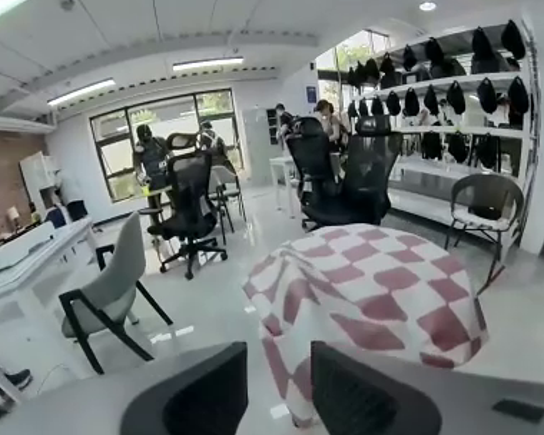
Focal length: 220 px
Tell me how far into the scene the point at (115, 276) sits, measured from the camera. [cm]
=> 71.4 cm.
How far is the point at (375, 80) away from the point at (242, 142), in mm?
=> Straight line: 3392 mm.
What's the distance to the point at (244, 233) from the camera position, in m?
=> Roughly 2.555 m.
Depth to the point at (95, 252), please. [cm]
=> About 104.8 cm from the camera.
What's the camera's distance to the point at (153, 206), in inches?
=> Looks like 84.6 in.
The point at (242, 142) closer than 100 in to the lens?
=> no
